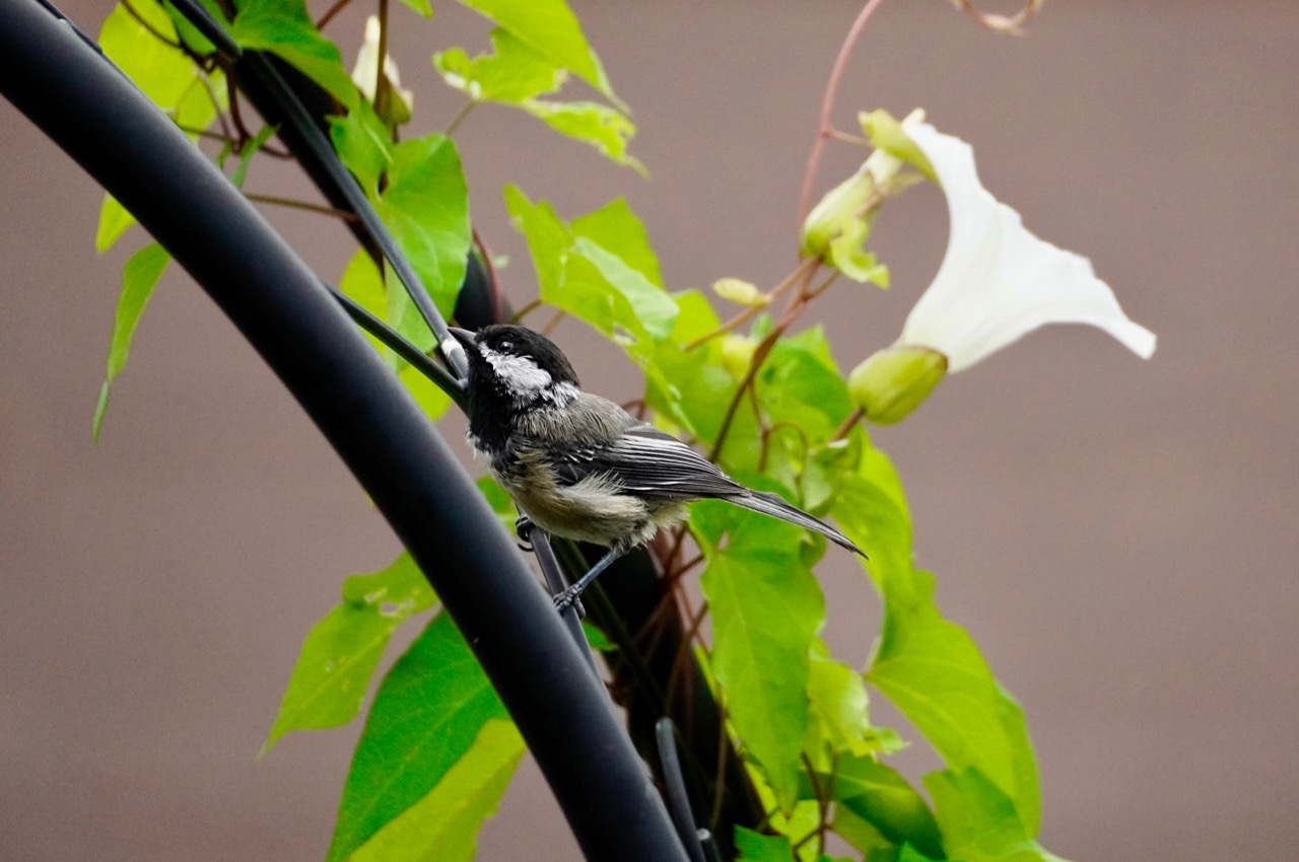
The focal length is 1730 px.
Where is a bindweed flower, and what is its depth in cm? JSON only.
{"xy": [983, 291], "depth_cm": 47.5}
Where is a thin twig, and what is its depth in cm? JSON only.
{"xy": [760, 357], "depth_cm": 46.7}
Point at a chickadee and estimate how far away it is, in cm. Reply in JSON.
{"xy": [588, 454], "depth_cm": 45.5}
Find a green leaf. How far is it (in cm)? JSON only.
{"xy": [934, 649], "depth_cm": 47.0}
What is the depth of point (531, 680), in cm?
33.4
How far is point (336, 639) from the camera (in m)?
0.433
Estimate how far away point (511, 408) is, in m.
0.448
